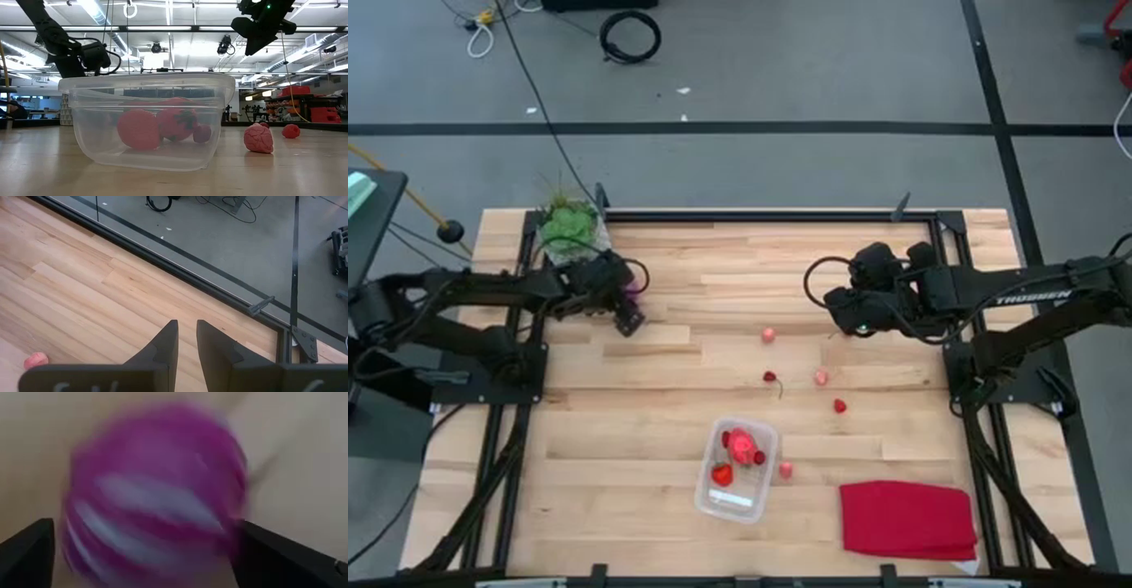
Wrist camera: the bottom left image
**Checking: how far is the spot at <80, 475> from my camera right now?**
10.0 centimeters

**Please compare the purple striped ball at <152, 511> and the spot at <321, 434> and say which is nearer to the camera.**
the purple striped ball at <152, 511>

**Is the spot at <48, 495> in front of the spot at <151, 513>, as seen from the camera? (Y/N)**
N

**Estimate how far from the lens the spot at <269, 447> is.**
12.4 centimeters

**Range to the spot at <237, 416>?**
12.5 centimeters

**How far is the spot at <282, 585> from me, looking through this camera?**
8.5 centimeters

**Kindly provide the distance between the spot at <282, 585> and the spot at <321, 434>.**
6.2 centimeters

